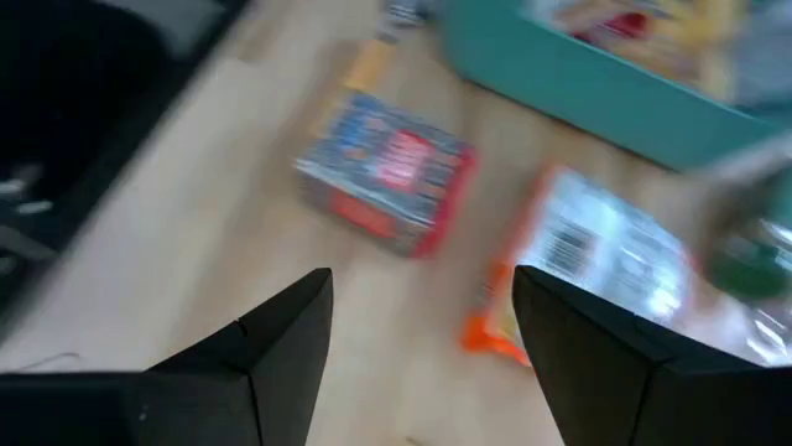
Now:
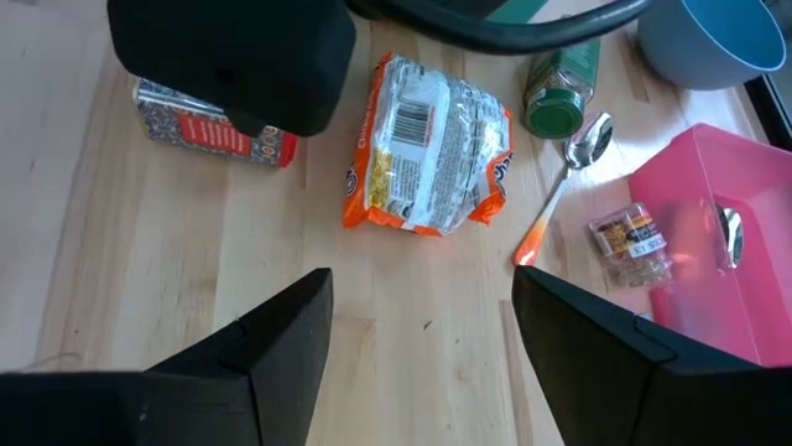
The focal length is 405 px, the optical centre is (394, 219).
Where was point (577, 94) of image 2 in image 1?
[786, 254]
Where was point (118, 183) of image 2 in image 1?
[259, 237]
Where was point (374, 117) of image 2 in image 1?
[522, 229]
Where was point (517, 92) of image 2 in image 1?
[699, 228]
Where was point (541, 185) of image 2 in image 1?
hidden
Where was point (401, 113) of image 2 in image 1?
[557, 234]
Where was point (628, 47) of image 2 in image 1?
out of view
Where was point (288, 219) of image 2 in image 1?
[404, 316]
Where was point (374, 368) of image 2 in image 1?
out of view
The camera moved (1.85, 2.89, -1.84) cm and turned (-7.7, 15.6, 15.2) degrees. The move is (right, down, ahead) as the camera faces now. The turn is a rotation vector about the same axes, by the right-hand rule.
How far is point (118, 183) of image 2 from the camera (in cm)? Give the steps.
Match in image 1: (259, 237)
Lens distortion: small
Corrected for the turn = (259, 237) rotated by (7.7, -15.6, -15.2) degrees = (126, 237)
Parallax in y = 237 - 183 = 54 px
Pixels from centre = 237 - 219 = 18 px
Depth = (focal length * move down - pixels from centre * move ahead) / parallax = (405 * 2.89 - 18 * (-1.84)) / 54 = (1170.45 - (-33.12)) / 54 = 1203.57 / 54 = 22.3 cm
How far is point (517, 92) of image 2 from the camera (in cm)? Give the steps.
Match in image 1: (699, 228)
Lens distortion: small
Corrected for the turn = (699, 228) rotated by (7.7, -15.6, -15.2) degrees = (543, 119)
Parallax in y = 119 - 92 = 27 px
Pixels from centre = 119 - 219 = -100 px
Depth = (focal length * move down - pixels from centre * move ahead) / parallax = (405 * 2.89 - (-100) * (-1.84)) / 27 = (1170.45 - 184) / 27 = 986.45 / 27 = 36.5 cm
